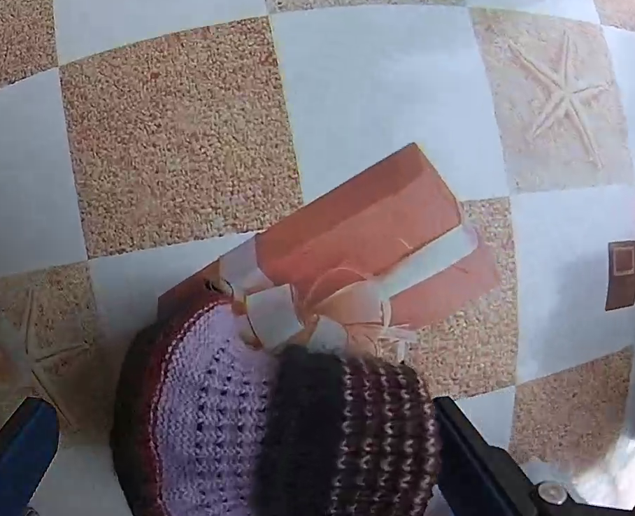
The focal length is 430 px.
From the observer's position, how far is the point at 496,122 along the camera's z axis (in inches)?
4.88

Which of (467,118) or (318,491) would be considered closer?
(318,491)

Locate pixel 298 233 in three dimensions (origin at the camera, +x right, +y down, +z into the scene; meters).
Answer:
(-0.005, -0.007, 0.121)

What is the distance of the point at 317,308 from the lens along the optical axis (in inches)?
4.91

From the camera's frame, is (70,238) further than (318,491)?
Yes

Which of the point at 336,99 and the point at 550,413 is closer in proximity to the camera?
the point at 336,99

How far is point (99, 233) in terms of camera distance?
0.12 meters

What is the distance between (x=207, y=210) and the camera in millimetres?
118

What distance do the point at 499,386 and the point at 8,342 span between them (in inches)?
6.67

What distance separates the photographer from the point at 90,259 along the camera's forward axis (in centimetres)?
11.5

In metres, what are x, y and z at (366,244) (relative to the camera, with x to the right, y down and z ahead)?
(0.014, -0.004, 0.124)

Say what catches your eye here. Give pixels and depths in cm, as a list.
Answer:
- patterned tablecloth (177, 138): 11.4 cm

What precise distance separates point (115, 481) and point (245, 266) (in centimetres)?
9.2

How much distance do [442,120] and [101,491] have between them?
0.17 metres

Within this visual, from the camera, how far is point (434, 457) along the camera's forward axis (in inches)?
3.65

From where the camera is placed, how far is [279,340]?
0.12 metres

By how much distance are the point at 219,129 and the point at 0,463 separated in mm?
103

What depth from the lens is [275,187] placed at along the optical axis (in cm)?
11.9
